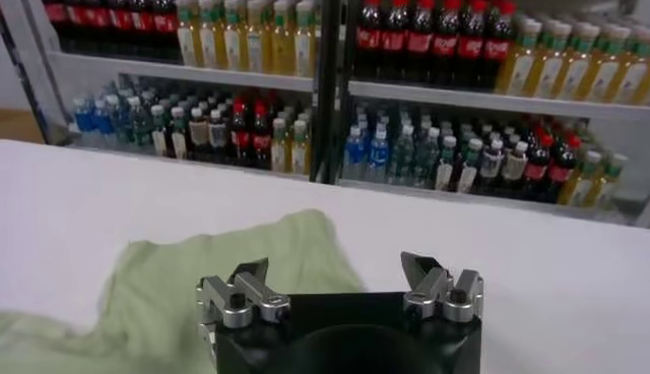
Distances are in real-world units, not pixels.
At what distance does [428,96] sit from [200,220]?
83.4cm

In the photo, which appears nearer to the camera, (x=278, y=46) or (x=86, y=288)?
(x=86, y=288)

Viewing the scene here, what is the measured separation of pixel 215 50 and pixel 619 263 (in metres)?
1.090

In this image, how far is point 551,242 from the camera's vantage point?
318 mm

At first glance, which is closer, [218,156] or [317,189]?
[317,189]

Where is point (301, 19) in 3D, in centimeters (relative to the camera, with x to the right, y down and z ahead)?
(-8.1, -50.0, 98.2)

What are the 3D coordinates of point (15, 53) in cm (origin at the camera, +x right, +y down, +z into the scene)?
(-97.4, -42.7, 104.3)

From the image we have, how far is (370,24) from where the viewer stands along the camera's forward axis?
94.9 centimetres

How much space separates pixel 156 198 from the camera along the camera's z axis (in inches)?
13.49

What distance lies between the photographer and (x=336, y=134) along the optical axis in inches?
41.31

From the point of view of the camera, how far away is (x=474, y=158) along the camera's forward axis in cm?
107.2

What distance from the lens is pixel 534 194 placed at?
1.097m

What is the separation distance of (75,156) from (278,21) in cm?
77.1

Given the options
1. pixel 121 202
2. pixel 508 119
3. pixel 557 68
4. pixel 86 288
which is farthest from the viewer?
pixel 508 119

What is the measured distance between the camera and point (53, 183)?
0.354 metres

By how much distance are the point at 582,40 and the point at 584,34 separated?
15 millimetres

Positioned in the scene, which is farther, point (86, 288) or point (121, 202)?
point (121, 202)

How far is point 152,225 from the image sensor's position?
309 millimetres

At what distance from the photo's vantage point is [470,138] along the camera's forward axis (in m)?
1.094

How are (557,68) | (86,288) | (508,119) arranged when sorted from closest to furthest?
(86,288)
(557,68)
(508,119)

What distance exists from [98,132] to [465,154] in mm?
1302

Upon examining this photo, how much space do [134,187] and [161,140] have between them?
955mm

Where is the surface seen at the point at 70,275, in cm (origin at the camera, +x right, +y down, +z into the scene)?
(-19.9, 6.5, 25.7)
